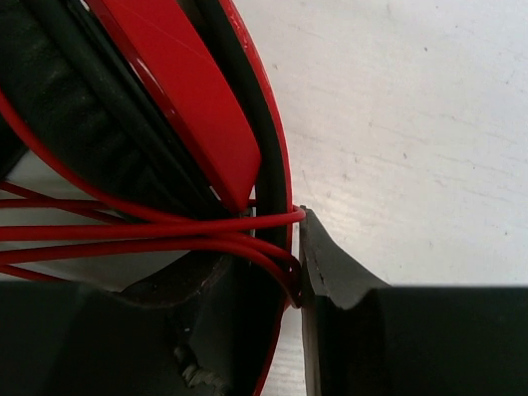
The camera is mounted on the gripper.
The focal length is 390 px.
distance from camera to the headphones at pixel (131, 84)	2.9 inches
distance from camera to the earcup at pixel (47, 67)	2.8 inches
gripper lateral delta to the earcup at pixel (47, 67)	Left 1.5 inches
